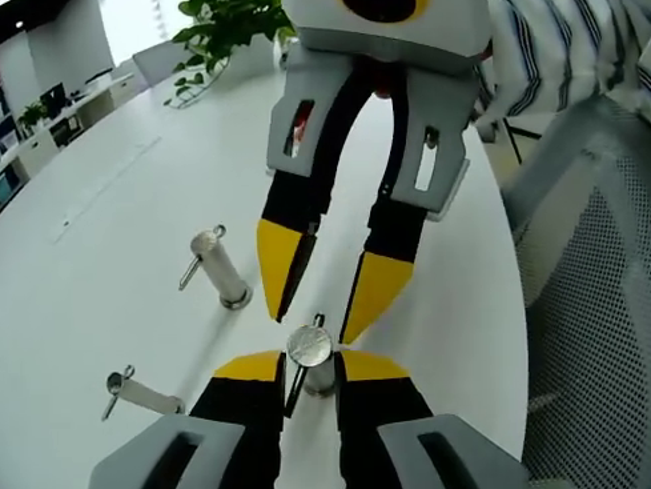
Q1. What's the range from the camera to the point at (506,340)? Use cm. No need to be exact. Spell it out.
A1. Seventeen centimetres

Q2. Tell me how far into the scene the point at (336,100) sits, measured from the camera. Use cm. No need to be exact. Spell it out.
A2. Eleven centimetres

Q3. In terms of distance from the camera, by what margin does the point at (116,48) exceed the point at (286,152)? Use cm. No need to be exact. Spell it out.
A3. Two hundred twenty centimetres

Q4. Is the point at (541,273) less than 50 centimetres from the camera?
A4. Yes

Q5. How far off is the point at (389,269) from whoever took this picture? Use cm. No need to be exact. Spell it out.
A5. Eleven centimetres

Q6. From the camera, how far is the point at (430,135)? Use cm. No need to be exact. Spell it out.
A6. Eleven centimetres

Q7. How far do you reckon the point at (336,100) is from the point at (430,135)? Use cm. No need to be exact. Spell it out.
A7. Four centimetres

